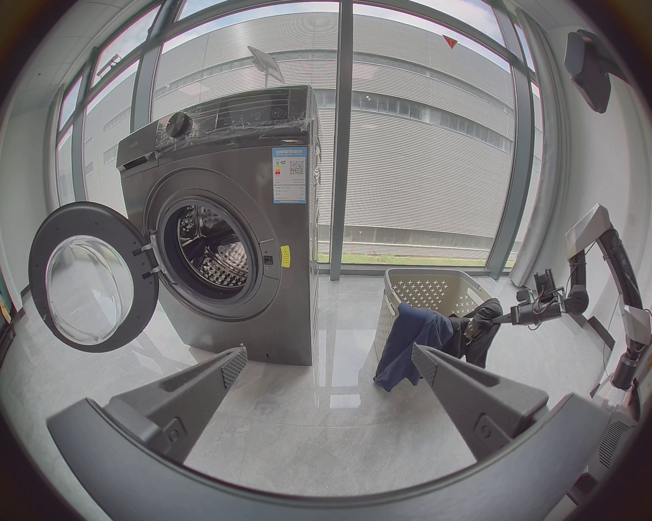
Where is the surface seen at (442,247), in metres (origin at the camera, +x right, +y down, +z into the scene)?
(0.940, -0.103, 1.270)

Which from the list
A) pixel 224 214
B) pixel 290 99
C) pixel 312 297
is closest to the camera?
pixel 290 99

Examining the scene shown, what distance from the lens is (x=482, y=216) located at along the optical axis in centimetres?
113.0

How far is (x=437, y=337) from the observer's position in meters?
0.39

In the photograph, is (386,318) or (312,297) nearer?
(312,297)

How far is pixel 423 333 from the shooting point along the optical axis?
394 millimetres

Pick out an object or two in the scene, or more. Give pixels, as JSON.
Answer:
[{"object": "door", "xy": [92, 274]}, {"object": "drum", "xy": [214, 250]}]

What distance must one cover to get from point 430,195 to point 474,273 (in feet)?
2.82

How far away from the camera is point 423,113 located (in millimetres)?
813

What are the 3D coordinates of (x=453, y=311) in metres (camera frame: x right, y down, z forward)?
(0.566, 0.231, 0.662)

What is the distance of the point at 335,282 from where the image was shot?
3.916ft

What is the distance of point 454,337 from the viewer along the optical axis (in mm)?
412

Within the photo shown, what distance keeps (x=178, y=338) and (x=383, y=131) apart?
5.243ft

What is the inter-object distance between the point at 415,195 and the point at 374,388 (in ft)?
3.75

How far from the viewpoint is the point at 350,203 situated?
1116 mm

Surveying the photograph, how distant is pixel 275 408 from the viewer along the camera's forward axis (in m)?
0.47

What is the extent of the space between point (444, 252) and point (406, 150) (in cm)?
86.2

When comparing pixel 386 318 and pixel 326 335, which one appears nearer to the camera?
pixel 386 318
